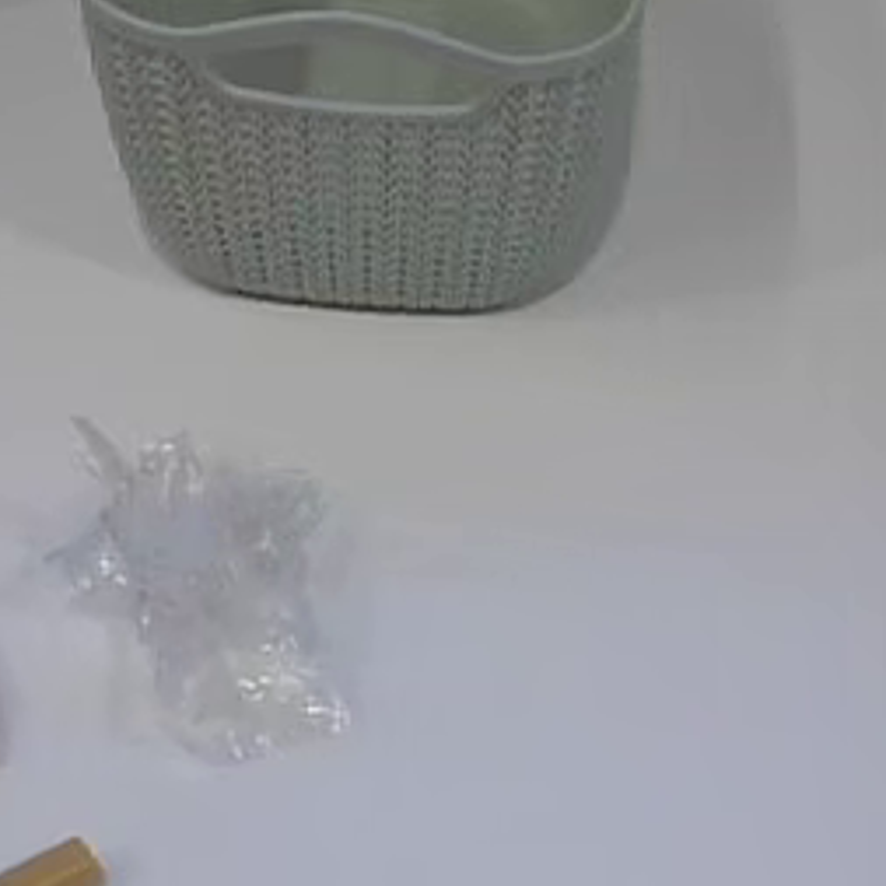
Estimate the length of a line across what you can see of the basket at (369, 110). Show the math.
Real size: about 14.4 cm
Opposite edges: (106, 117), (635, 117)
Apparent size = 635 - 106 = 529 px
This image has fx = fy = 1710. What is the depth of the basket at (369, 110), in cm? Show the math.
Distance from the camera = focal length * real size / apparent size = 1710 * 14.4 / 529 = 46.5 cm
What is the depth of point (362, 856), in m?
0.39
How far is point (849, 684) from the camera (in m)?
0.43
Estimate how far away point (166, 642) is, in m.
0.43
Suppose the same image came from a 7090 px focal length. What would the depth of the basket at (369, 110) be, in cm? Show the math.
Distance from the camera = focal length * real size / apparent size = 7090 * 14.4 / 529 = 193.0 cm
